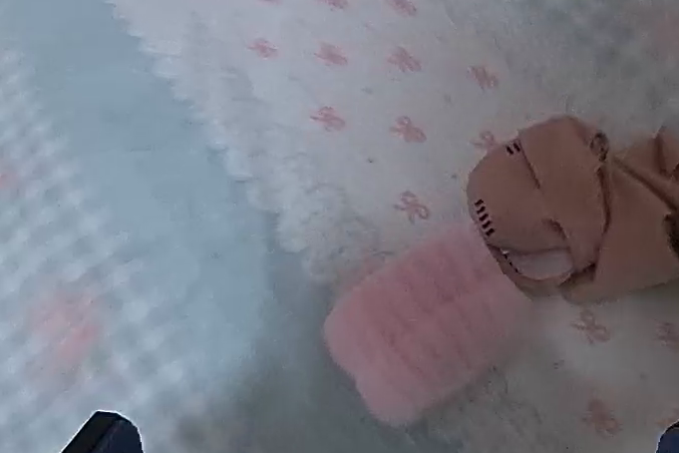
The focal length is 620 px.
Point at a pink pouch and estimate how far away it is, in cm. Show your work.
Pixel: (437, 313)
Edges: (351, 377), (501, 272)
Apparent size = sqrt((501 - 351)**2 + (377 - 272)**2) = 183 px
Real size ~ 7.9 cm
Distance = focal length * real size / apparent size = 620 * 7.9 / 183 = 26.8 cm
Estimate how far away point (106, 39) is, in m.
0.380
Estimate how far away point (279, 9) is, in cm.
37.3
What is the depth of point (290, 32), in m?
0.364
